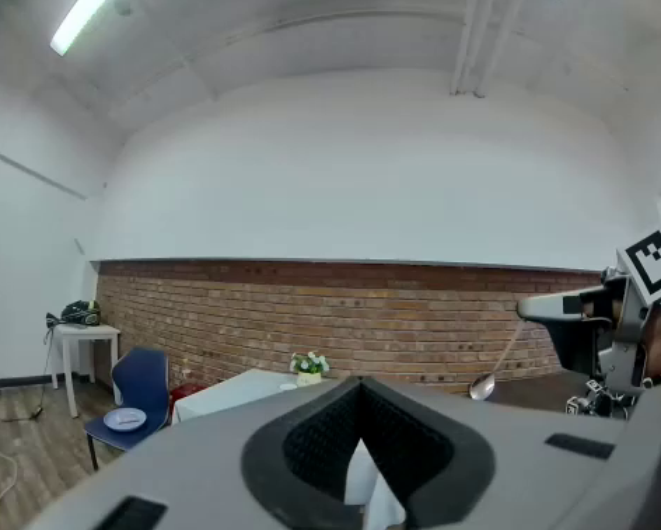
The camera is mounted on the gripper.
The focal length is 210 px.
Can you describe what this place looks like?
It is a room with tall white walls, a band of brick along the lower part of the back wall, and a wood-look floor. A blue chair, a small white table and a pale-covered table with potted flowers stand toward the left. Grey robot parts fill much of the foreground, with more robot hardware on the right.

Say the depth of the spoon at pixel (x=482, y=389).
Approx. 7.2 inches.

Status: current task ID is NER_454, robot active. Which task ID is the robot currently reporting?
NER_454

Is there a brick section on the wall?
Yes, there is.

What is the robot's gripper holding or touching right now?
It seems to be holding a metal spoon on the right side of the view.

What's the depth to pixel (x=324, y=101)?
Approx. 54.7 inches.

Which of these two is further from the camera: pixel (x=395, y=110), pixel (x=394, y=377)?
Pixel (x=395, y=110).

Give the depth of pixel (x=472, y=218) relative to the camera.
Approx. 39.7 inches.

